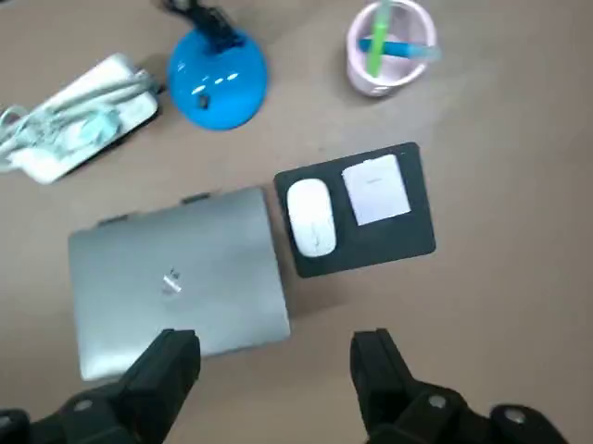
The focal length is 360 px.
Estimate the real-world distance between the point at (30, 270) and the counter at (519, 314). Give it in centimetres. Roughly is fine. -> 77 cm
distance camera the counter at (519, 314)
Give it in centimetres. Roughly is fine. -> 53 cm
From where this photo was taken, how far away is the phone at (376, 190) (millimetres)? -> 496 mm
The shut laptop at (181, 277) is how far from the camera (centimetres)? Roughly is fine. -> 50 cm
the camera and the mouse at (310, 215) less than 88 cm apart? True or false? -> true
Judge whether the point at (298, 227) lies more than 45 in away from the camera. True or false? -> false
